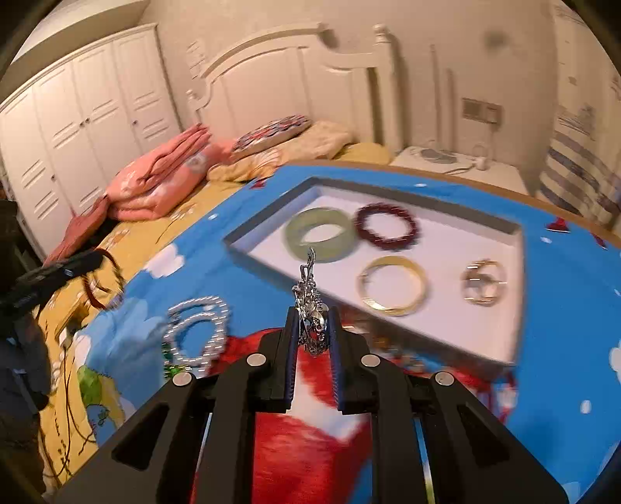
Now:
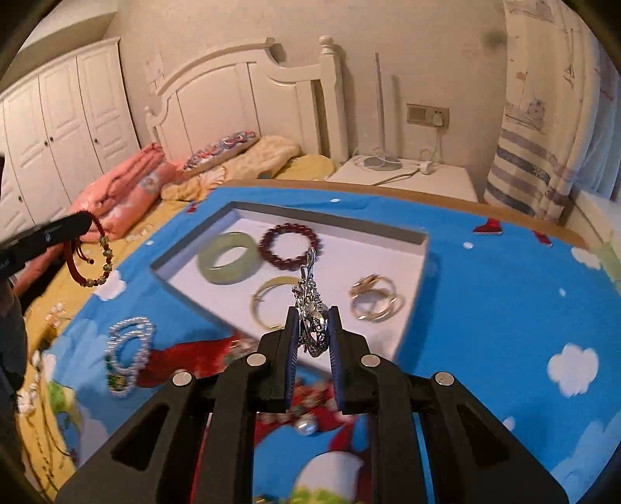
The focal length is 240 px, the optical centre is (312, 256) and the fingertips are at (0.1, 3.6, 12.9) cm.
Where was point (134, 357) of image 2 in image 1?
[206, 345]
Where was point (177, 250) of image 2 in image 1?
[254, 224]
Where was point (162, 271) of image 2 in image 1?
[237, 246]
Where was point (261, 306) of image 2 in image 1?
[370, 288]
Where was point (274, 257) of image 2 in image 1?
[373, 236]
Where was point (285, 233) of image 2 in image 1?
[378, 213]
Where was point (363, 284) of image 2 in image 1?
[477, 267]
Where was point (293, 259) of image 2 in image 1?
[396, 240]
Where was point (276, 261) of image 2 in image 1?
[377, 241]
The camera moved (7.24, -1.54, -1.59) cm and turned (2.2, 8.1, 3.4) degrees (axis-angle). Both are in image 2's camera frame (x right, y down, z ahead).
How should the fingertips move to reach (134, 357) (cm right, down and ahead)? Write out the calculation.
In image 1: (206, 345)
Lens distortion: too large to triangulate
Estimated depth ≈ 19.0 cm
Right of the camera ≈ -19.3 cm
Down from the camera ≈ 11.1 cm
From the fingertips = (right, down, depth) - fingertips = (-19.3, 11.1, 19.0) - (0.1, 3.6, 12.9) = (-19.4, 7.5, 6.1) cm
Would closing now pinch that exact spot? no
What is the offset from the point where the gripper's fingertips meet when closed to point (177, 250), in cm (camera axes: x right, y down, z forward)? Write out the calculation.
In image 1: (254, 224)
Lens distortion: too large to triangulate
Estimated depth ≈ 29.1 cm
Right of the camera ≈ -18.4 cm
Down from the camera ≈ -0.8 cm
From the fingertips = (right, down, depth) - fingertips = (-18.4, -0.8, 29.1) - (0.1, 3.6, 12.9) = (-18.5, -4.4, 16.2) cm
Would closing now pinch that exact spot? no
